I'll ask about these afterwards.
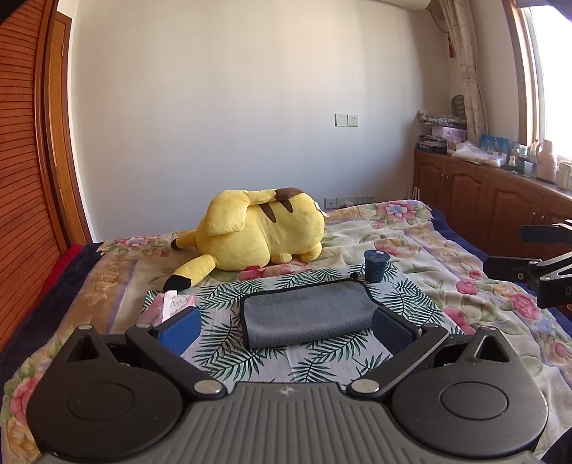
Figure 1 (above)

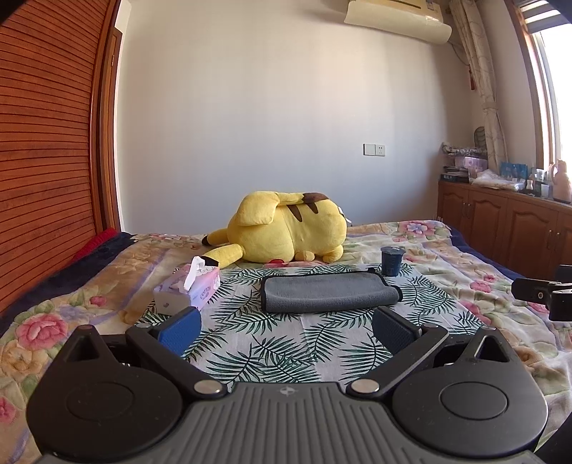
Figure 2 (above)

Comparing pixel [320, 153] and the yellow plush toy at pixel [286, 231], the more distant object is pixel [320, 153].
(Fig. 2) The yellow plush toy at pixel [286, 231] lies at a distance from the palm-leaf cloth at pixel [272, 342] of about 18 inches.
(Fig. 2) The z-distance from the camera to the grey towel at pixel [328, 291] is 22 inches.
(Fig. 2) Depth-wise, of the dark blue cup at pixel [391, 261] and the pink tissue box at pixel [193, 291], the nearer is the pink tissue box.
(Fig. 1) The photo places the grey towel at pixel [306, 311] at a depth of 21 inches.
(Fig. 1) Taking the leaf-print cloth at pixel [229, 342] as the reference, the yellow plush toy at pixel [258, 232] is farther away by 11 inches.
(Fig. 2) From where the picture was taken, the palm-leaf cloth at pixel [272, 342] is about 16 inches away.
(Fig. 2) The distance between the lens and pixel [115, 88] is 55 inches.
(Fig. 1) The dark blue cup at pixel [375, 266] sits 24 inches from the camera.
